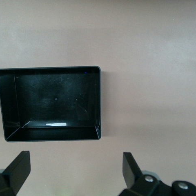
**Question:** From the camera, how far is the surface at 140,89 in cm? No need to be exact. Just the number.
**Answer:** 61

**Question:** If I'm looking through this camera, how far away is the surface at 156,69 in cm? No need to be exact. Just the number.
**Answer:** 60

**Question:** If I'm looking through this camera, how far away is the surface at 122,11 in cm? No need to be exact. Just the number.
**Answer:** 55

